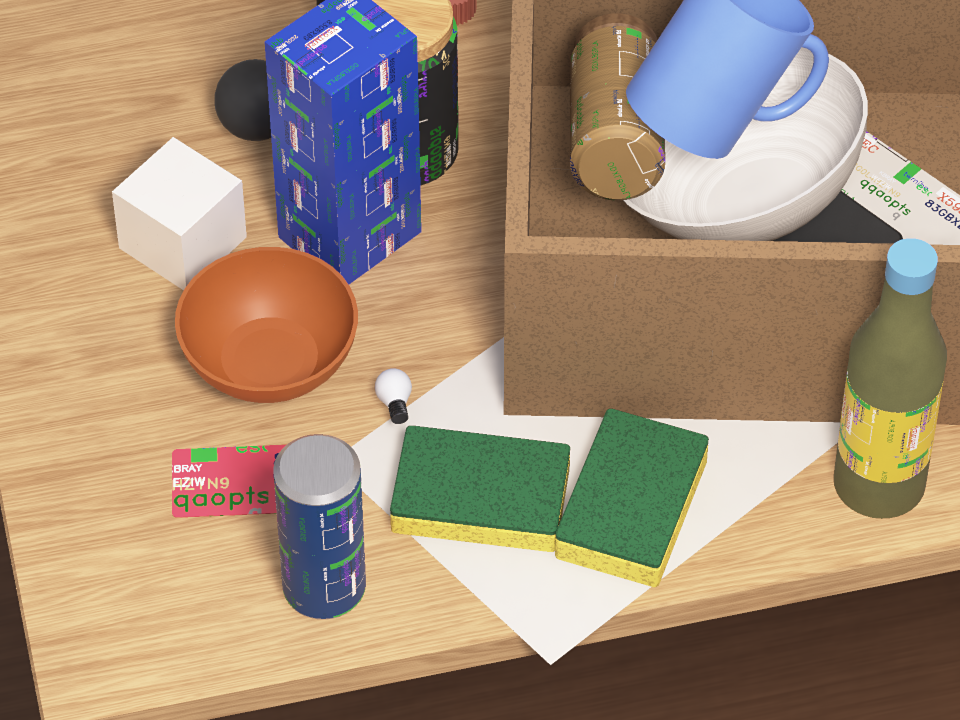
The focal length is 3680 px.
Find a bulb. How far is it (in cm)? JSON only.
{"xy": [394, 393], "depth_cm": 240.4}
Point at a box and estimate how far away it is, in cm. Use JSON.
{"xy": [345, 134], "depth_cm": 236.3}
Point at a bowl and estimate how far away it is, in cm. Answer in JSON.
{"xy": [266, 323], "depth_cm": 245.9}
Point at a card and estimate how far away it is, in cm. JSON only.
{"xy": [224, 481], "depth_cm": 238.5}
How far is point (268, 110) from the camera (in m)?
2.52
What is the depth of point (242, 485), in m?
2.38
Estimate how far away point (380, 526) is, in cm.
236.5
